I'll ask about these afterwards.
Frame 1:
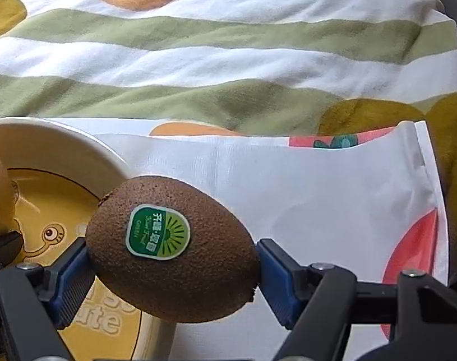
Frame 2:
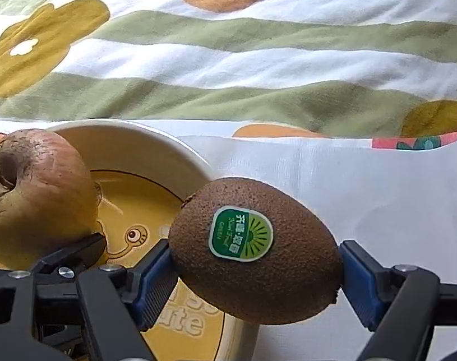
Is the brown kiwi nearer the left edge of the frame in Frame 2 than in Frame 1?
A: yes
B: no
B: no
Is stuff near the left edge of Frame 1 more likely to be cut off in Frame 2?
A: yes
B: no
B: no
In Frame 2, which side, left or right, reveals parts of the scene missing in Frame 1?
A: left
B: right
A: left
